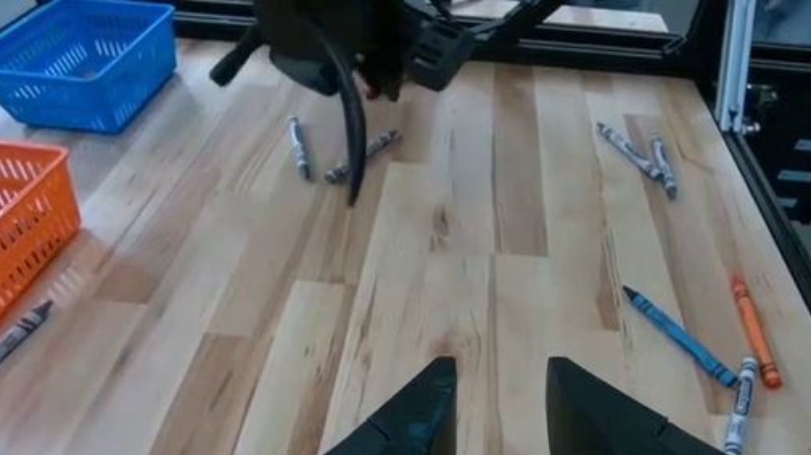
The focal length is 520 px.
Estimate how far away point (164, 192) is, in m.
0.409
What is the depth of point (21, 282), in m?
0.330
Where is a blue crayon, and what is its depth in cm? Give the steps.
Position in the image: (707, 360)
Endpoints: (625, 286), (732, 384)
Size in pixels = √((732 − 625)² + (384 − 286)²) = 145 px
Real size ≈ 9.1 cm
Depth = focal length × real size / size in pixels = 520 × 9.1 / 145 = 32.6 cm
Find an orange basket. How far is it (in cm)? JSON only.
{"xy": [31, 216], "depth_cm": 32.5}
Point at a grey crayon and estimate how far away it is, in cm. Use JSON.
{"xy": [338, 174], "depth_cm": 42.8}
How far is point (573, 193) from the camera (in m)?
0.436
